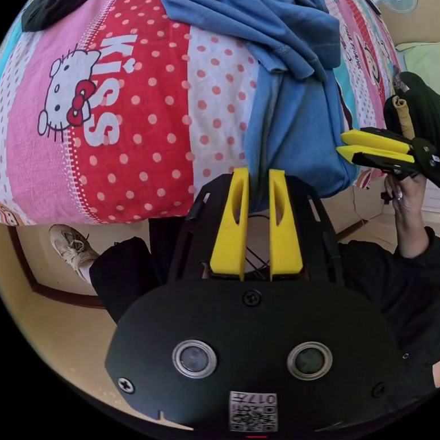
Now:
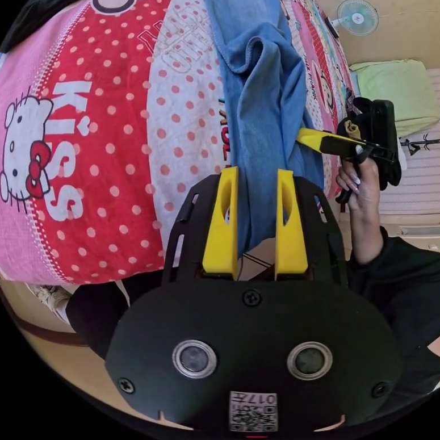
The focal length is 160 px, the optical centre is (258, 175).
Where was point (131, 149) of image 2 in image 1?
[171, 84]
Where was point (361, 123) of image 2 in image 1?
[409, 100]
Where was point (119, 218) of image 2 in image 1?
[153, 145]
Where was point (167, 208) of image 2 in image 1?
[202, 141]
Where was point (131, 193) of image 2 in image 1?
[167, 122]
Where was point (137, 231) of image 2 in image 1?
[169, 161]
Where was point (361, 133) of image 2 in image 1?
[410, 110]
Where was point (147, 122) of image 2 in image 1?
[188, 64]
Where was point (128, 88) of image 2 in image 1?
[170, 39]
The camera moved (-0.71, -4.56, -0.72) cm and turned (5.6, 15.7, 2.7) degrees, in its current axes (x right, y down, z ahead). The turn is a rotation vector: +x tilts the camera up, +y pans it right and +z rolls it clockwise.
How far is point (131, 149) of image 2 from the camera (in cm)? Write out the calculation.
In image 1: (171, 84)
Lens distortion: too large to triangulate
Depth ≈ 10.7 cm
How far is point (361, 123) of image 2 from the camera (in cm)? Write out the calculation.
In image 1: (409, 100)
Lens distortion: too large to triangulate
Depth ≈ 56.2 cm
